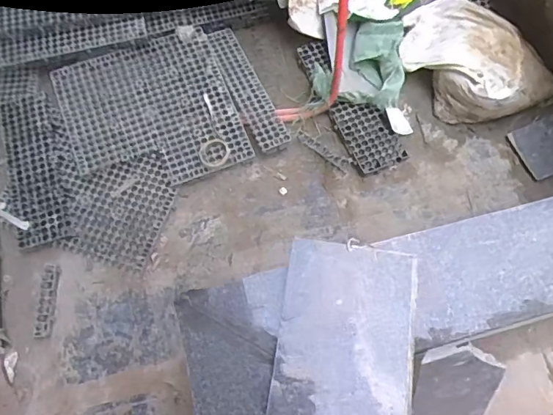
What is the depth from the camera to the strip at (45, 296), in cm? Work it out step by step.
Edges: (53, 264), (42, 338)
Real span across the line of sight ≈ 20.2 cm
Span in the image = sqrt((53 - 42)^2 + (338 - 264)^2) = 75 px
Focal length ≈ 480 px
Distance = focal length * real span / span in the image = 480 * 20.2 / 75 = 129.3 cm
